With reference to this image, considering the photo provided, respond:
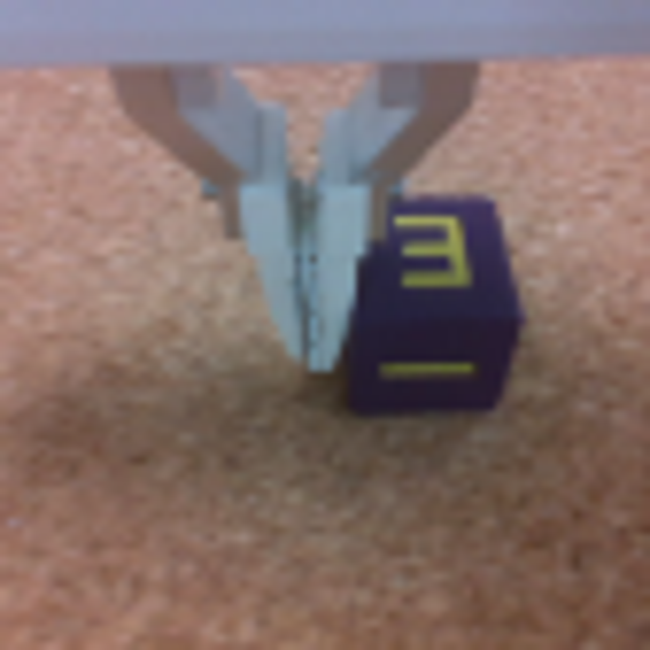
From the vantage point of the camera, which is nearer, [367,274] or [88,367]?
[88,367]

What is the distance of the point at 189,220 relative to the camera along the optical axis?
0.228m

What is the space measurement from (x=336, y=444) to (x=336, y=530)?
0.066 feet

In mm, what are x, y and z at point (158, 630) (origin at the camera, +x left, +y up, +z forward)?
(33, -58, 156)

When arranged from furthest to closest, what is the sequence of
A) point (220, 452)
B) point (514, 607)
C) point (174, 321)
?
point (174, 321)
point (220, 452)
point (514, 607)

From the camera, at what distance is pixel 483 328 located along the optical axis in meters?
0.224

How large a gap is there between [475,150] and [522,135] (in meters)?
0.016

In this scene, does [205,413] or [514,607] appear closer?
[514,607]

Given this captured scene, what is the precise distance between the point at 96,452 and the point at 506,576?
9.1cm

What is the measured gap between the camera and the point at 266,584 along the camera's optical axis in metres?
0.161

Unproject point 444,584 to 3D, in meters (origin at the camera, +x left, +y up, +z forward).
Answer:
(-0.022, -0.051, 0.161)

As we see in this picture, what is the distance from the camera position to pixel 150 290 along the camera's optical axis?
0.211 metres

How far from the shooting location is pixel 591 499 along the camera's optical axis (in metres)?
0.172

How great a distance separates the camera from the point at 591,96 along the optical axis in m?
0.259

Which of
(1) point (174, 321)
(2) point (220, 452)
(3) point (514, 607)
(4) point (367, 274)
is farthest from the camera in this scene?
(4) point (367, 274)

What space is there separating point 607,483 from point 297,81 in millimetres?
164

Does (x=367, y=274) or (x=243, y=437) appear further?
(x=367, y=274)

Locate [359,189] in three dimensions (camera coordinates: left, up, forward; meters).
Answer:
(-0.007, 0.034, 0.203)

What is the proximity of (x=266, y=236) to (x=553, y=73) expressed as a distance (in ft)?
0.386

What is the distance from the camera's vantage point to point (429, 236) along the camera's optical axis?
0.249 metres

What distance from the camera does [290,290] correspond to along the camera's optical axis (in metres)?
0.230

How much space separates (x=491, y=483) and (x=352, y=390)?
0.036m

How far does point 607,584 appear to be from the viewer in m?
0.161
